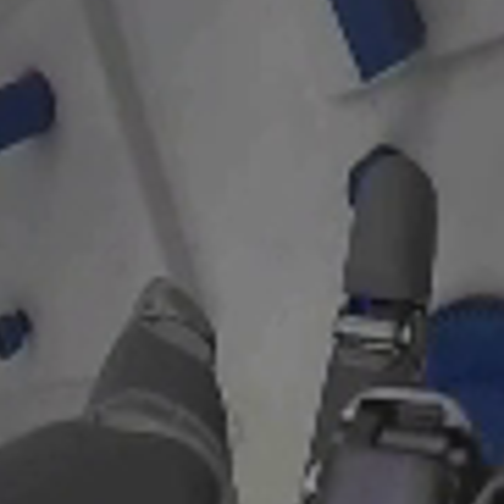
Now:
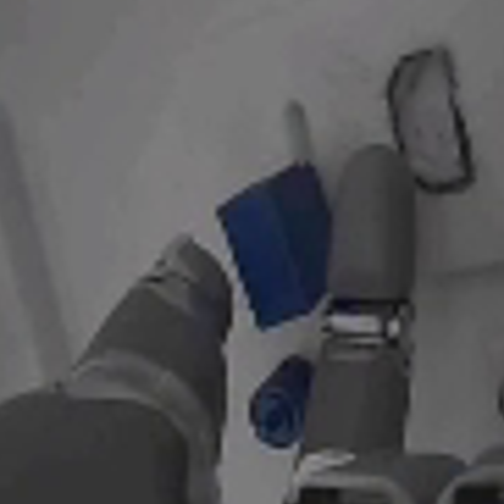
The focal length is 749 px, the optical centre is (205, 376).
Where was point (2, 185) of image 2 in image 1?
[103, 30]
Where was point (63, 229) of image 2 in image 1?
[161, 66]
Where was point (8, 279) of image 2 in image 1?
[110, 119]
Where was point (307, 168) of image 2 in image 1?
out of view
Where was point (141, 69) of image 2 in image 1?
out of view
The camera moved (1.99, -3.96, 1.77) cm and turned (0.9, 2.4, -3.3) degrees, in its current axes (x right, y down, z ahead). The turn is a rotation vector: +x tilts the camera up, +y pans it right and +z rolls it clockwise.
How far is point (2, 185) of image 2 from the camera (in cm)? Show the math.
Same point in image 1: (103, 30)
Lens distortion: too large to triangulate
Estimated depth ≈ 19.3 cm
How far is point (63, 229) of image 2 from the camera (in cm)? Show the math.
Same point in image 1: (161, 66)
Lens distortion: too large to triangulate
Estimated depth ≈ 19.6 cm
